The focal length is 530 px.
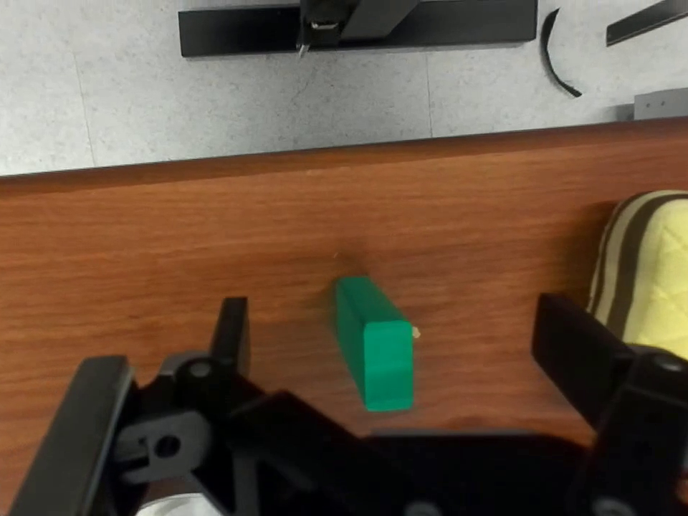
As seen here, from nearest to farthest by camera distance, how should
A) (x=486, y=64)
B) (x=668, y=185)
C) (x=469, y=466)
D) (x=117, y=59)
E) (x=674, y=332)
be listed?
(x=469, y=466)
(x=674, y=332)
(x=668, y=185)
(x=117, y=59)
(x=486, y=64)

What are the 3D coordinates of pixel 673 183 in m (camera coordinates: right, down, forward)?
(0.136, -0.031, 0.231)

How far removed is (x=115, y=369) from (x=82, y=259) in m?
0.113

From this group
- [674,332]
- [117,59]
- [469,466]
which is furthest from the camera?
[117,59]

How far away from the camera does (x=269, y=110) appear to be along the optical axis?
946 mm

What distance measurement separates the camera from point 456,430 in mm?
237

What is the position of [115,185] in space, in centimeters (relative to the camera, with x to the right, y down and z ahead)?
(-9.0, -2.9, 20.1)

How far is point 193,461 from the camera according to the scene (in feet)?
0.372

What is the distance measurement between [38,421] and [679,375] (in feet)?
0.732

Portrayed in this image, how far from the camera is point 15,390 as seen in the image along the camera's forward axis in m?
0.207

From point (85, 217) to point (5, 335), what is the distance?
59 millimetres

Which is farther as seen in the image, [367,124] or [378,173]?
[367,124]

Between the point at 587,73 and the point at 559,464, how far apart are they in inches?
43.07

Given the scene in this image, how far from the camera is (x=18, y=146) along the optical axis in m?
0.899

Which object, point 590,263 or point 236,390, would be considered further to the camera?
point 590,263

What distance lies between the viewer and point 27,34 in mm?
867

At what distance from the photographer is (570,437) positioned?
0.245 metres

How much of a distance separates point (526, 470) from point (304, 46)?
2.894 feet

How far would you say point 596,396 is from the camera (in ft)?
0.446

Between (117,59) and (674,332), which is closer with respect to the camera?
(674,332)

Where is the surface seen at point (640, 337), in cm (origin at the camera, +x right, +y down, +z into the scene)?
(10.5, 2.8, 19.6)

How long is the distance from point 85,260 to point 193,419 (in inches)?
4.82

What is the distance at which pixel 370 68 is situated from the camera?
958 mm
